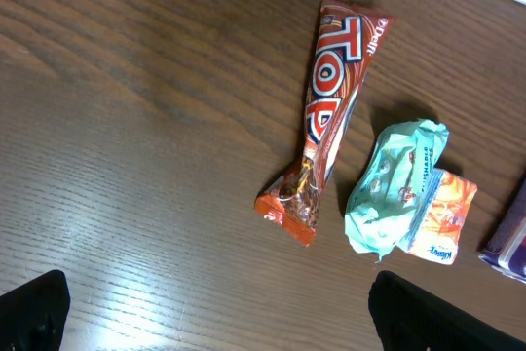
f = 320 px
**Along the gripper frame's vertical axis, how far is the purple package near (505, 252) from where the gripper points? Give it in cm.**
Go 12.2 centimetres down.

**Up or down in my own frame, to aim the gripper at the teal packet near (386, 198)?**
Go down.

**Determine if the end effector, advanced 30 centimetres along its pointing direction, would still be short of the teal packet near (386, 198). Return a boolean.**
false

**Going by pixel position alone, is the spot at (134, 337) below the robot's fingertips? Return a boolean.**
True.

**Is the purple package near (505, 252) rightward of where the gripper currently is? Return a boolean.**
true

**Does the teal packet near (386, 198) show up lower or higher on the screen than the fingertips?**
In the camera image, the teal packet near (386, 198) appears higher than the fingertips.

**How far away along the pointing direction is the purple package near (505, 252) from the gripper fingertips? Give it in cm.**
That'd be 16.5 centimetres.

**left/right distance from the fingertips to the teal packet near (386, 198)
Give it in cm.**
It comes to 13.1 centimetres to the right.

